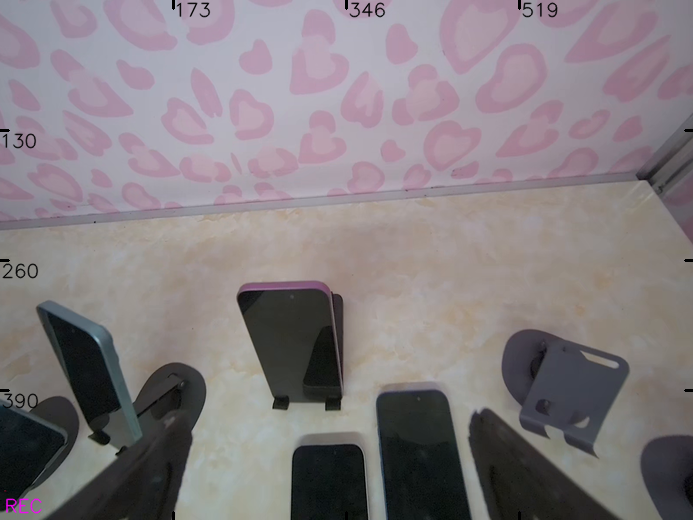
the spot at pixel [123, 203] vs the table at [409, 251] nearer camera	the table at [409, 251]
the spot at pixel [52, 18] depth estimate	27.5 cm
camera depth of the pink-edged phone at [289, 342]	24.0 cm
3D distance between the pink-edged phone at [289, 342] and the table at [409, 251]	21.5 cm
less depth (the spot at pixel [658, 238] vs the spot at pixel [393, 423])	the spot at pixel [393, 423]
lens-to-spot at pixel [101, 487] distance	6.2 cm
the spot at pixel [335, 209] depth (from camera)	44.0 cm
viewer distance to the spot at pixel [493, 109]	37.2 cm
